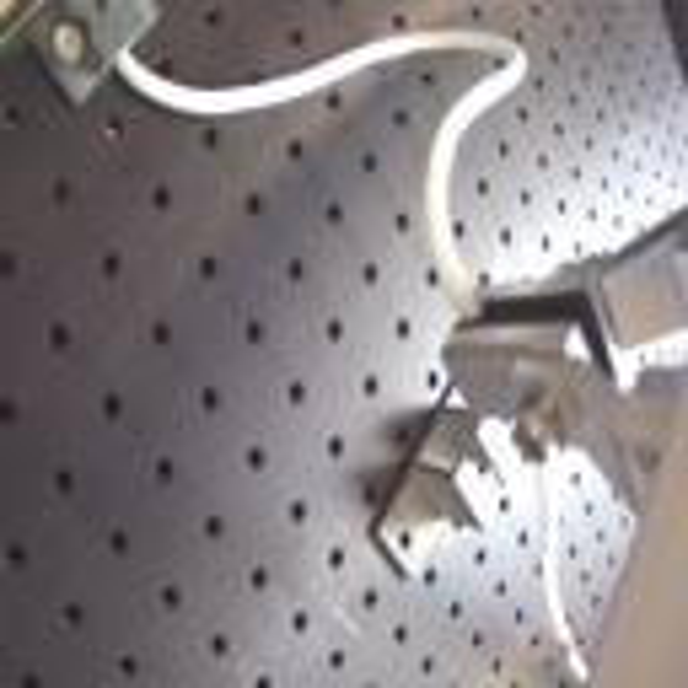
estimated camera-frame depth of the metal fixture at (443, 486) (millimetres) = 233
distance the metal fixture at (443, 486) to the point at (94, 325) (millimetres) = 146
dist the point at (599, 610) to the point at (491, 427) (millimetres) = 197
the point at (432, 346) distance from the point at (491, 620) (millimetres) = 121
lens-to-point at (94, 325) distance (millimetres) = 169
